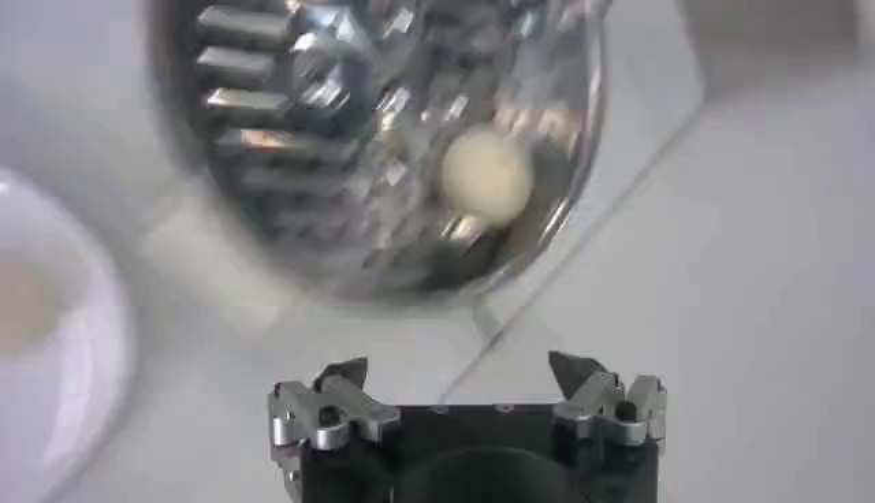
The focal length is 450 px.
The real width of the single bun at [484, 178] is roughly 0.073 meters.
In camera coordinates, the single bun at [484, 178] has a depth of 0.329 meters.
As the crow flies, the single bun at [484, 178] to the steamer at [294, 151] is 0.134 meters.
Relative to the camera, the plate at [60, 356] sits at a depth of 0.356 meters.
